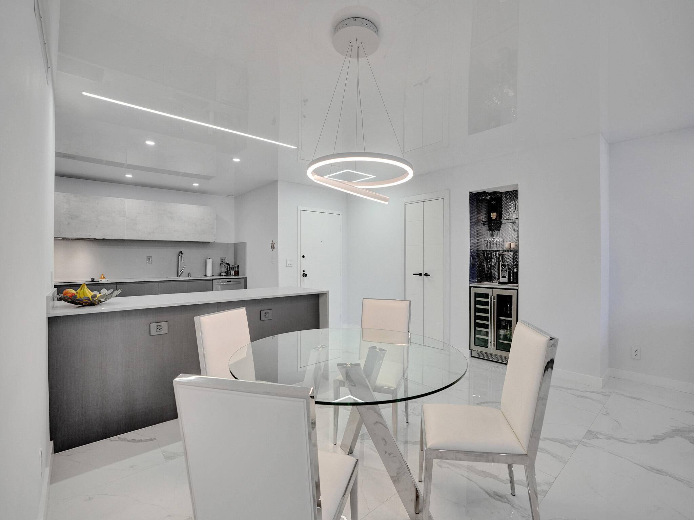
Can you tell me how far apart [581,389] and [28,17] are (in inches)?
176

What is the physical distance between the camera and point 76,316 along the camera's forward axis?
2.21 meters

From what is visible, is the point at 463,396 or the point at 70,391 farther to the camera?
the point at 463,396

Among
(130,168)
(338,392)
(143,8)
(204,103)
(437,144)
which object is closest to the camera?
(338,392)

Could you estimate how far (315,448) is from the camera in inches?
33.0

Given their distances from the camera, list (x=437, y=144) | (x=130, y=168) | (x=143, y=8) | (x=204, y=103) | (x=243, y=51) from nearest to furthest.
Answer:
(x=143, y=8) → (x=243, y=51) → (x=204, y=103) → (x=437, y=144) → (x=130, y=168)

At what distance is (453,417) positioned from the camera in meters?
1.63

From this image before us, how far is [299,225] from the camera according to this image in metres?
5.45

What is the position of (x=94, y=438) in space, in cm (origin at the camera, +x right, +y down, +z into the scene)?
(-168, 119, 227)

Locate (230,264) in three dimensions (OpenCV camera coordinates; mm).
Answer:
(-2234, 94, 6547)

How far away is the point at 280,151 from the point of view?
3.93m

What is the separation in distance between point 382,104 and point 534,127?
1516 mm

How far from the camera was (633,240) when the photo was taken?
348 centimetres

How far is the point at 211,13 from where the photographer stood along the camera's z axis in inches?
68.7

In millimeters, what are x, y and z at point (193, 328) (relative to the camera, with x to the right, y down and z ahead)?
(-1221, 544, 2723)

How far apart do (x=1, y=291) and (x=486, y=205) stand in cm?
472

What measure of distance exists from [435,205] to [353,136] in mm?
1699

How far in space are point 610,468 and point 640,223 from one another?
257cm

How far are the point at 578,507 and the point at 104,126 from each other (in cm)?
446

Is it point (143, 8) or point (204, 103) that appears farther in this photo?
point (204, 103)

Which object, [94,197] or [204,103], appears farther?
[94,197]

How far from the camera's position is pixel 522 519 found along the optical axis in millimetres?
1595

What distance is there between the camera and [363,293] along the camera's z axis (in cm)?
576
